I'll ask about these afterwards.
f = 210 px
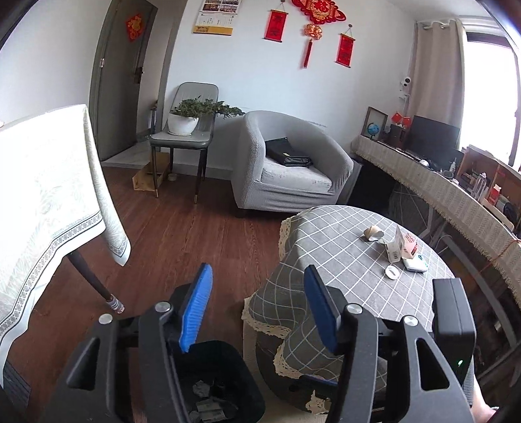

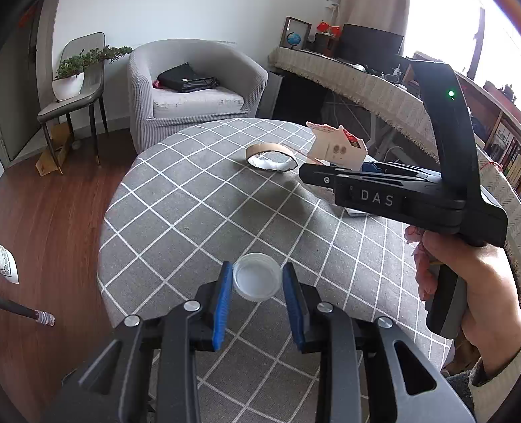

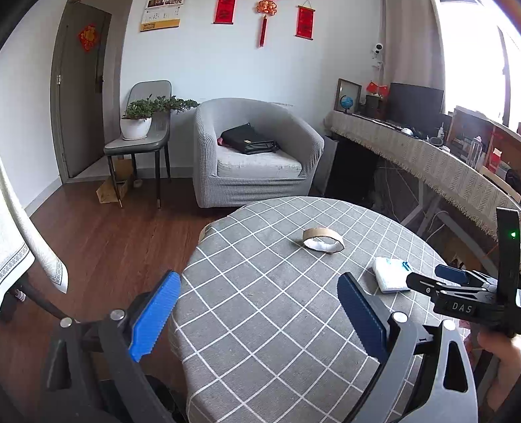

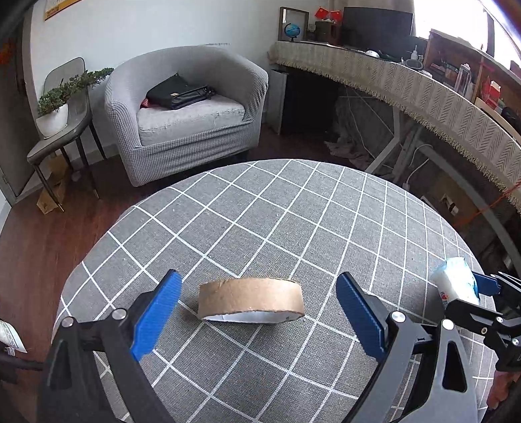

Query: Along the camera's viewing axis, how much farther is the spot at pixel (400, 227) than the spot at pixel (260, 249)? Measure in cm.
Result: 2.7 cm
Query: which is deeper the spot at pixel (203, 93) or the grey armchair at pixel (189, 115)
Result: The spot at pixel (203, 93)
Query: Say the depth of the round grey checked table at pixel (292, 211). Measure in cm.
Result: 19.3 cm
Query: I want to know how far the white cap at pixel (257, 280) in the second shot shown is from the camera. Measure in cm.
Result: 12.7 cm
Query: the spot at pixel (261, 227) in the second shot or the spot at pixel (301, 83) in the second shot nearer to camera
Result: The spot at pixel (261, 227) in the second shot
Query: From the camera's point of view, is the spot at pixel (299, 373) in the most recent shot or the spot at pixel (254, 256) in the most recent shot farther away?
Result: The spot at pixel (254, 256) in the most recent shot
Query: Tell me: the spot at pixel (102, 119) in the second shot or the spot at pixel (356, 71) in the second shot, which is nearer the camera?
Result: The spot at pixel (356, 71) in the second shot
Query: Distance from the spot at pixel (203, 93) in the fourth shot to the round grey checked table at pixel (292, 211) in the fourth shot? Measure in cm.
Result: 95.3 cm
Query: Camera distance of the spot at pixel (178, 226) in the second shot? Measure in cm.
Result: 17.0 cm
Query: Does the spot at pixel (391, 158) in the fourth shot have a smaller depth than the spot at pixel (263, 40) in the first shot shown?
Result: Yes
